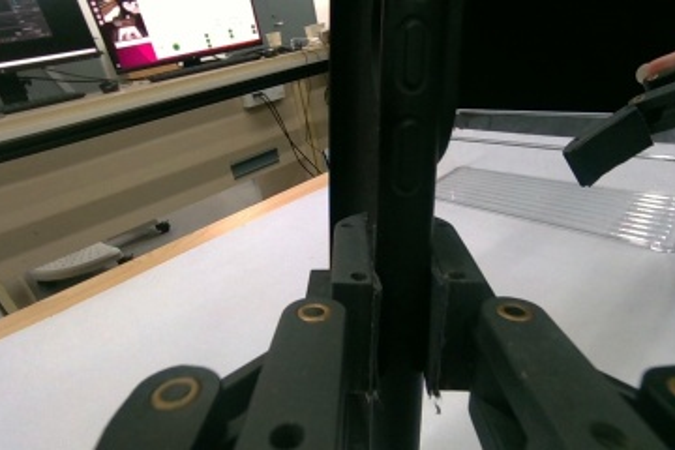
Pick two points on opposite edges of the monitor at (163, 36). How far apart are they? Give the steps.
Physical size ≈ 61.5 cm
Edges: (102, 36), (261, 36)
Apparent size = 261 - 102 = 159 px
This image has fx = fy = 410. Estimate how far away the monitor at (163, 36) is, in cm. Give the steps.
Distance = focal length × physical size / apparent size = 410 × 61.5 / 159 = 158.6 cm
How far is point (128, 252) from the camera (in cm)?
190.3
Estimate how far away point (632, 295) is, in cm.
26.3
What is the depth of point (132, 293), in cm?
38.0
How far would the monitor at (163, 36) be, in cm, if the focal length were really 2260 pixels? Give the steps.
Distance = focal length × physical size / apparent size = 2260 × 61.5 / 159 = 874.2 cm
